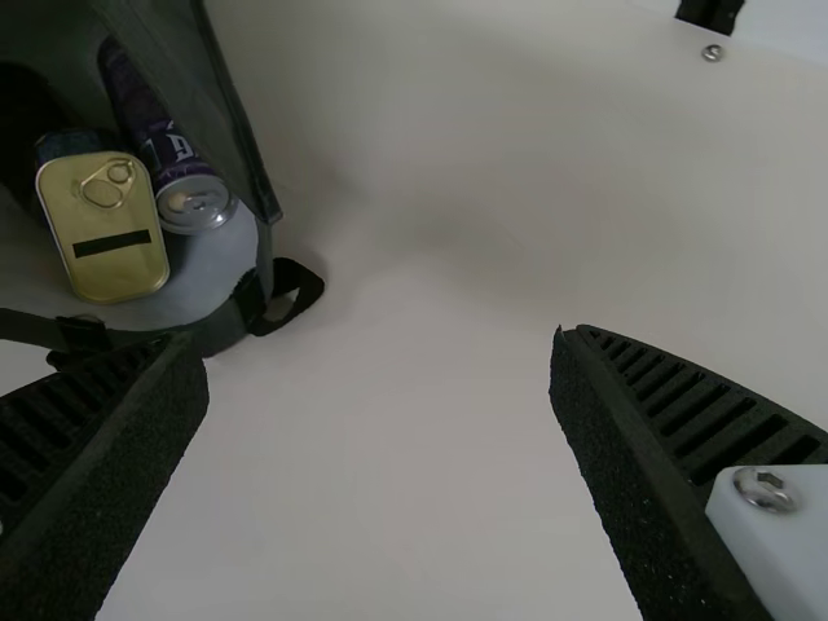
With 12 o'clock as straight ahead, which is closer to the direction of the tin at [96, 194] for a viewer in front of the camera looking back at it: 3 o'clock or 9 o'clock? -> 3 o'clock
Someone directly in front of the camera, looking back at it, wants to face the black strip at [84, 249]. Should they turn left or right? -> right
